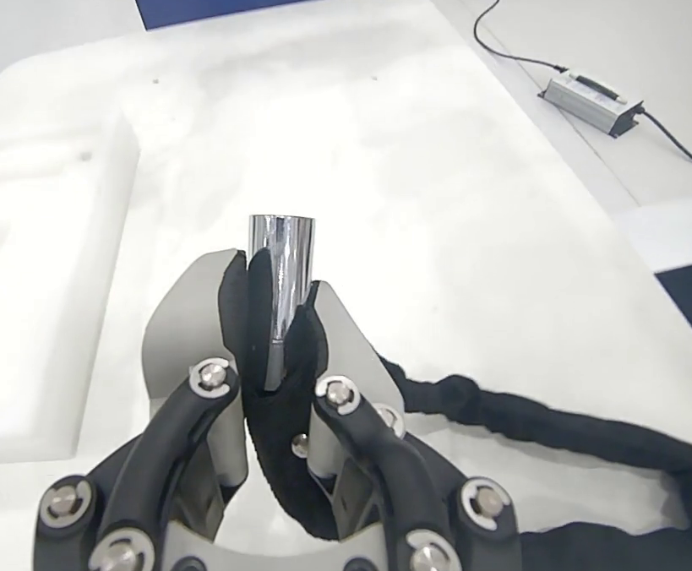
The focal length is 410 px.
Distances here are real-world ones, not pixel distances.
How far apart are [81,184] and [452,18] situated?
194.8 centimetres

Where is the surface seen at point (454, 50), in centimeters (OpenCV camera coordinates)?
(12.1, -26.4, 47.3)

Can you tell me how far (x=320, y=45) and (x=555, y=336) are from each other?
421mm

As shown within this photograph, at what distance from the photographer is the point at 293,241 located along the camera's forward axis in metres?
0.111

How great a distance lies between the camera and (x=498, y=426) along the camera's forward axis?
0.235 meters

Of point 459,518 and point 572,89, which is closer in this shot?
point 459,518

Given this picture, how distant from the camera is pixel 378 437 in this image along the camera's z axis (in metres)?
0.081

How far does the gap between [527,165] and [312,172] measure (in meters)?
0.181

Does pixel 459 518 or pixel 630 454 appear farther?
pixel 630 454

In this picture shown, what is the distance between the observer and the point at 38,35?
1.812m

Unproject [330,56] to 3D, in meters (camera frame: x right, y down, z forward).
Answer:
(-0.017, -0.267, 0.473)

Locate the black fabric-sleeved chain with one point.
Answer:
(575, 432)

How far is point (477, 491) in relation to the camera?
0.078 meters

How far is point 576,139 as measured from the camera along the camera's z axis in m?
1.342

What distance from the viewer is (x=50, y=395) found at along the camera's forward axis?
20.3 cm

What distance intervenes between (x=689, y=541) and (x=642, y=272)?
169 mm

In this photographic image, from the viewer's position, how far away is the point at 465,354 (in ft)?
0.866

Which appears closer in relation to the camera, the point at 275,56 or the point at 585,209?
the point at 585,209
